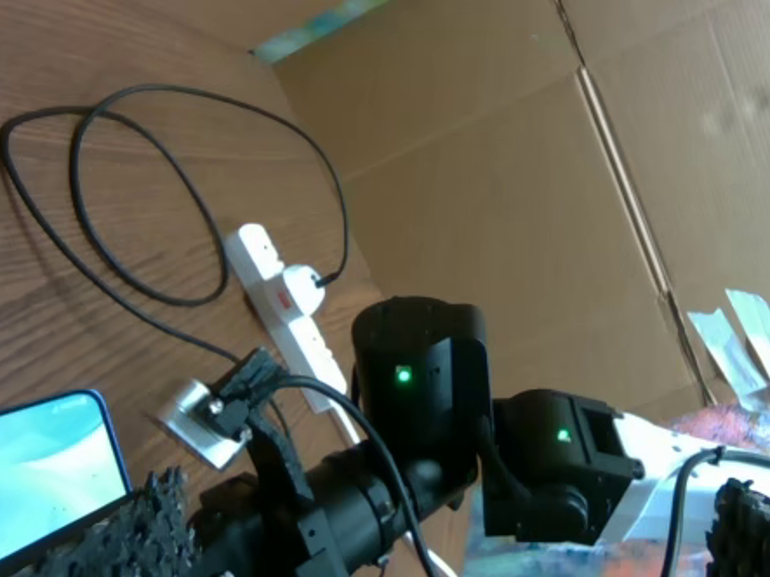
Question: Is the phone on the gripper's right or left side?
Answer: Going by the photo, left.

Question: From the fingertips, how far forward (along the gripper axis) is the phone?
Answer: Roughly 5.7 inches.

